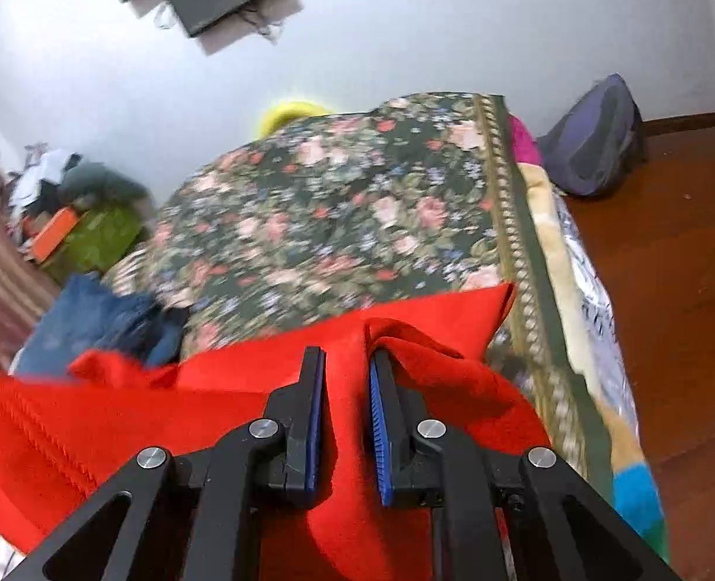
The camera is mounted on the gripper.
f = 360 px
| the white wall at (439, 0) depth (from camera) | 892 mm |
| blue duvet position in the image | no blue duvet in view |
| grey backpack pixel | (594, 146) |
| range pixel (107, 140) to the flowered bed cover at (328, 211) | 1488 mm |
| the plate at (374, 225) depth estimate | not found |
